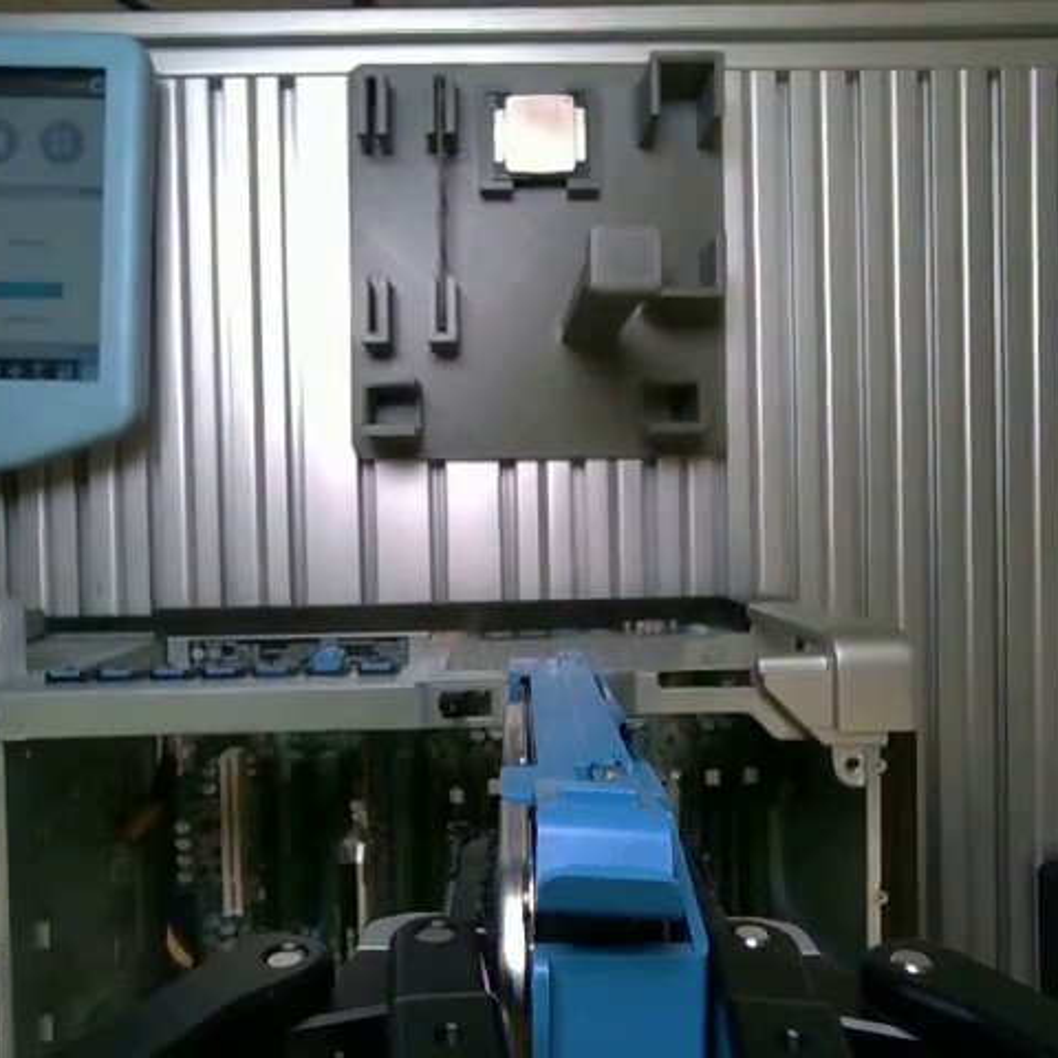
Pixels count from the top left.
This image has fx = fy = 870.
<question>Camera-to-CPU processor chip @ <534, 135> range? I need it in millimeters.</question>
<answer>461 millimeters</answer>
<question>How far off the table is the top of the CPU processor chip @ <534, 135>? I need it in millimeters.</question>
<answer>21 millimeters</answer>
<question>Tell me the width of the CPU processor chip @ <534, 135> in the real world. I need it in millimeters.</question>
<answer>48 millimeters</answer>
